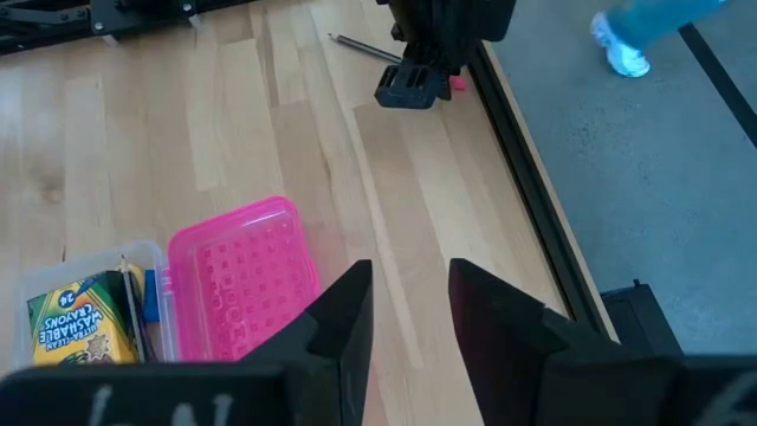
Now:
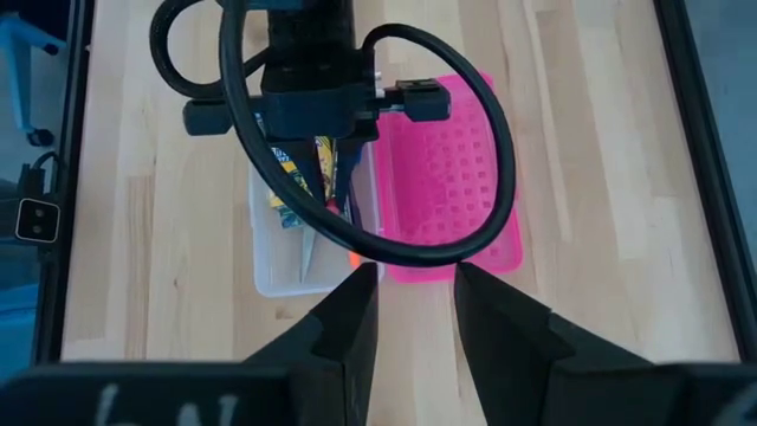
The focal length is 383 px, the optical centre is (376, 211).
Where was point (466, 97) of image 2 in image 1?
[283, 223]
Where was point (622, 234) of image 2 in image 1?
hidden
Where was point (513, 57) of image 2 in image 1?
[335, 166]
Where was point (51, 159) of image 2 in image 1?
out of view
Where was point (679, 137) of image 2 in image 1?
[523, 224]
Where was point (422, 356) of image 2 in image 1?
out of view
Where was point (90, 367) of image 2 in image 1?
on the gripper
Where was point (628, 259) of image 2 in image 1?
hidden
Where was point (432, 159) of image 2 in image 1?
[251, 302]
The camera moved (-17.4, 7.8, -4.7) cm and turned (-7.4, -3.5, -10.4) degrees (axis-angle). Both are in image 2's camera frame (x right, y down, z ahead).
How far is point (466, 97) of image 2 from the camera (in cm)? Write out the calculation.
Same point in image 1: (283, 223)
Lens distortion: small
Corrected for the turn = (283, 223) rotated by (7.4, 3.5, 10.4) degrees = (311, 159)
Parallax in x = 311 − 466 = -155 px
Pixels from centre = 311 − 376 = -65 px
Depth = (focal length × move right − pixels from centre × move ahead) / parallax = (383 × (-17.4) − (-65) × (-4.7)) / (-155) = (-6664.2 − 305.5) / (-155) = -6969.7 / (-155) = 45.0 cm
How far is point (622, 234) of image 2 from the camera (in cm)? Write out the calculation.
Same point in image 1: hidden, so can't triangulate
Depth by eye ≈ 42.1 cm
